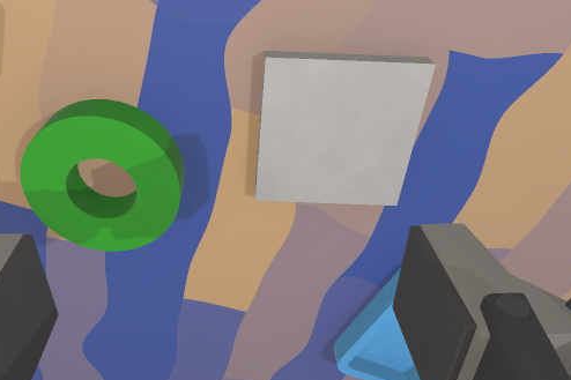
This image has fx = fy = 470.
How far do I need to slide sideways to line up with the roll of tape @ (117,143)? 4.7 cm to the left.
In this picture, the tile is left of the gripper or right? Right.
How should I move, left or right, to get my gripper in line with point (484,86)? Right.
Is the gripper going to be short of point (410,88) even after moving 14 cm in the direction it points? No.
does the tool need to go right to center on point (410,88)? Yes.
